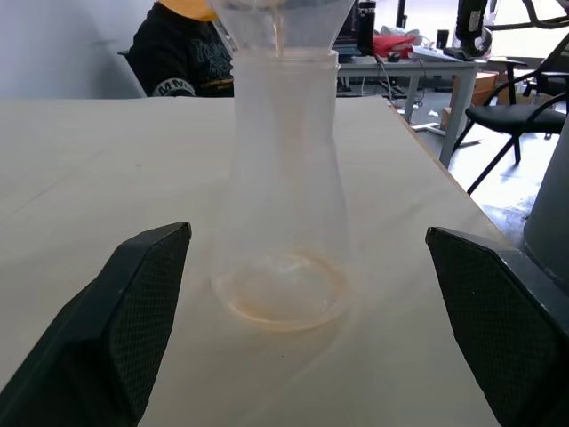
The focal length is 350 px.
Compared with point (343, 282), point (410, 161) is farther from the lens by 186mm.
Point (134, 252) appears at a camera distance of 72mm.
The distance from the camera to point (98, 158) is 432mm.
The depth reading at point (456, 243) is 87mm.
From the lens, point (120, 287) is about 62mm away.
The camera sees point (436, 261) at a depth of 99mm.
